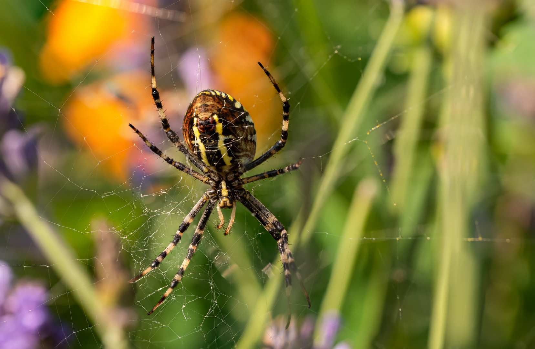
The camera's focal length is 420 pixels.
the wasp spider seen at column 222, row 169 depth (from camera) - 7 cm
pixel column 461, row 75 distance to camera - 6 cm
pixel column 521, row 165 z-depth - 7 cm
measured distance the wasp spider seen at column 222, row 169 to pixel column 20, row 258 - 3 cm
